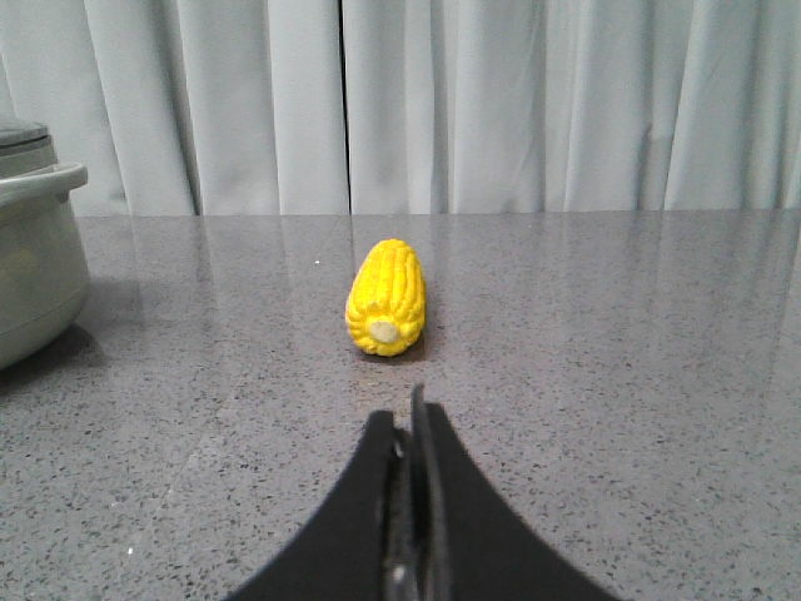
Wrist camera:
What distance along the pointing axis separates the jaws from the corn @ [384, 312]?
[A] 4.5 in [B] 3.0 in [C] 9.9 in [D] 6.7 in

C

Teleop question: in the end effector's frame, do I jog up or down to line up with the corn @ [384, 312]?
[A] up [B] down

B

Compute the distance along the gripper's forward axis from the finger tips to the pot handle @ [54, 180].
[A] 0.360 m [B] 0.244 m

B

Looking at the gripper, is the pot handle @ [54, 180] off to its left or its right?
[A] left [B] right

A

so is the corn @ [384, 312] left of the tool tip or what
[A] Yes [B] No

A

